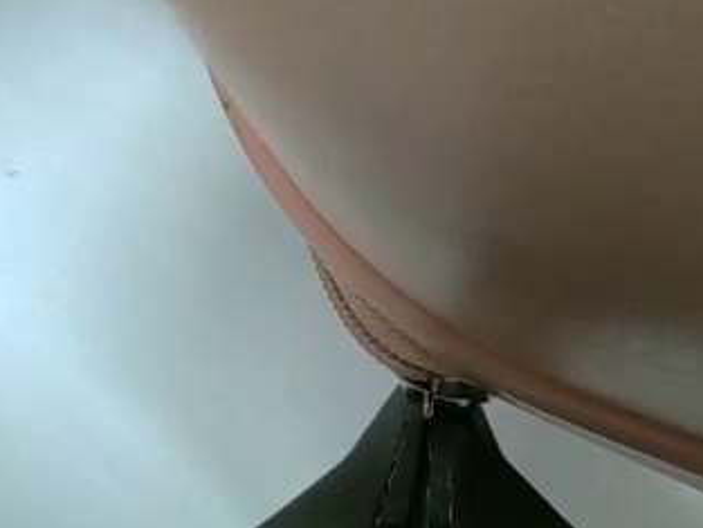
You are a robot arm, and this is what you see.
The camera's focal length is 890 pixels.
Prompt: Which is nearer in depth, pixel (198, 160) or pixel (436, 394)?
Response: Of the two, pixel (198, 160) and pixel (436, 394), the one nearest the camera is pixel (436, 394).

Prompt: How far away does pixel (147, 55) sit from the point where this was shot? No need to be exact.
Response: Pixel (147, 55) has a depth from the camera of 11 inches.

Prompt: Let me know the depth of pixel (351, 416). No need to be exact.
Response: Pixel (351, 416) lies at roughly 9 inches from the camera.

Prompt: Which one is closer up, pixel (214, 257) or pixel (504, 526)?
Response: Between pixel (504, 526) and pixel (214, 257), the nearer to the camera turns out to be pixel (504, 526).

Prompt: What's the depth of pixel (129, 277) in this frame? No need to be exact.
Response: Pixel (129, 277) is at a depth of 11 inches.

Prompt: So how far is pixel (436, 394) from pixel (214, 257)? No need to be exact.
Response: A straight line from pixel (436, 394) to pixel (214, 257) would be 6 inches long.

